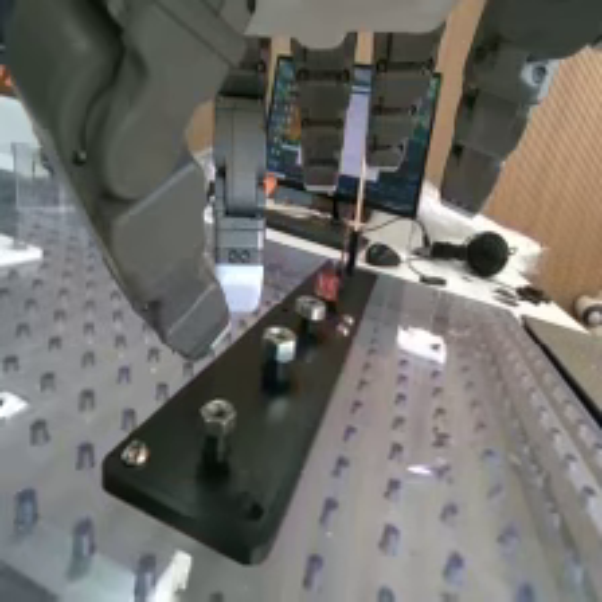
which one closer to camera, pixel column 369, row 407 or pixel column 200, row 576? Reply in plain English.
In this photo, of pixel column 369, row 407 and pixel column 200, row 576, the one closer to the camera is pixel column 200, row 576.
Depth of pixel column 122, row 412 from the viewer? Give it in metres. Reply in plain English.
The camera sees pixel column 122, row 412 at a depth of 0.176 m.
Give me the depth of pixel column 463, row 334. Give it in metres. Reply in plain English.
Measured from the camera, pixel column 463, row 334 is 0.365 m away.
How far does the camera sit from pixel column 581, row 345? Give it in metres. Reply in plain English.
In this image, the depth of pixel column 581, row 345 is roughly 0.427 m.
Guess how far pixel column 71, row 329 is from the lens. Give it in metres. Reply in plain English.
Pixel column 71, row 329 is at a depth of 0.232 m.
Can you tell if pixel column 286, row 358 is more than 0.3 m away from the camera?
No
